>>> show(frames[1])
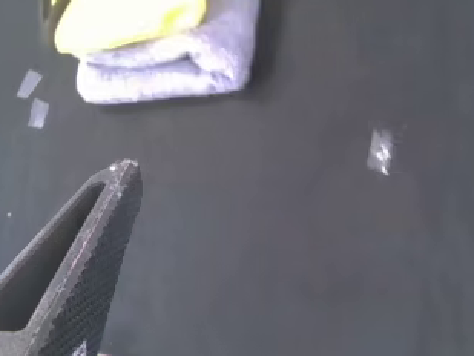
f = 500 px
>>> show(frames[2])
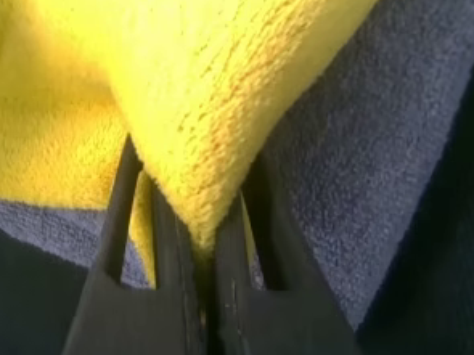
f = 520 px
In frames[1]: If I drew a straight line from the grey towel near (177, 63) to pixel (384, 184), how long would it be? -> 19.0 centimeters.
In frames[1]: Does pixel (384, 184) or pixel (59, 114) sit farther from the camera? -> Pixel (59, 114).
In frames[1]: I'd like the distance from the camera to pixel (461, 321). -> 30.3 centimeters.
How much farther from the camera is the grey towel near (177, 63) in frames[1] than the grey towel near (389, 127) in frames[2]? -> 27.3 centimeters.
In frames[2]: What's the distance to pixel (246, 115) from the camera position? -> 9.3 centimeters.
